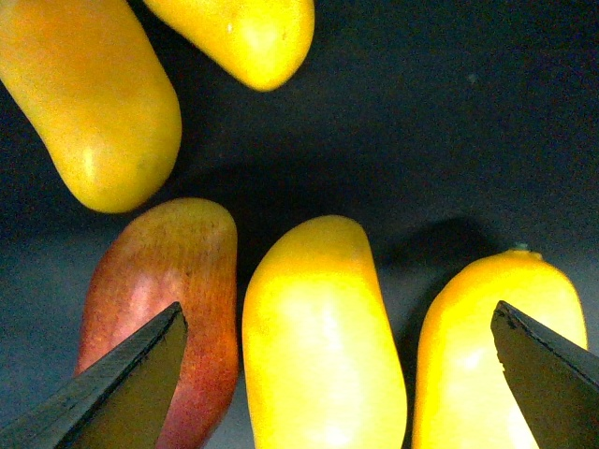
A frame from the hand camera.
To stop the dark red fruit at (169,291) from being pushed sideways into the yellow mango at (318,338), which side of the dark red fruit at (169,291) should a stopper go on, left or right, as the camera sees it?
right
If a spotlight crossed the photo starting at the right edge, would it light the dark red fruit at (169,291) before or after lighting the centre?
after
